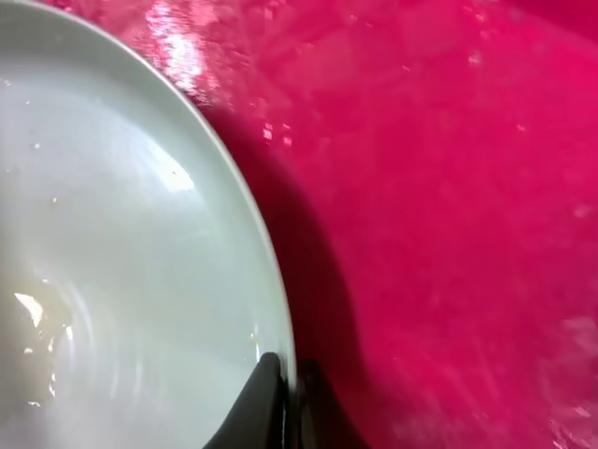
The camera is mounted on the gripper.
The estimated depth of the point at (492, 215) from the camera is 0.091 metres.
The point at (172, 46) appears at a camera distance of 0.105 metres.
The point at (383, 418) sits 0.097 metres from the camera.
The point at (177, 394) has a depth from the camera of 0.104 metres.
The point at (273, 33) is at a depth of 0.100 metres.
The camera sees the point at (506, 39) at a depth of 0.090 metres.
